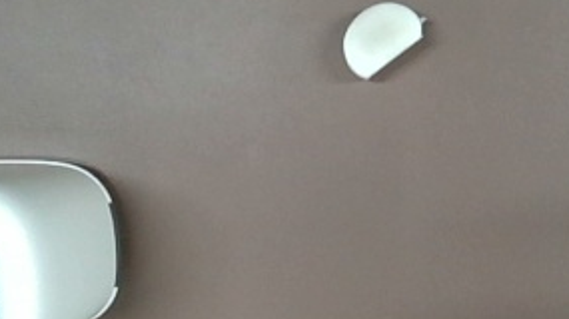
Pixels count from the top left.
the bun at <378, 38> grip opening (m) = 0.045
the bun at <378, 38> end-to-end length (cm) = 6.3
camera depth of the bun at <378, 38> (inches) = 23.0
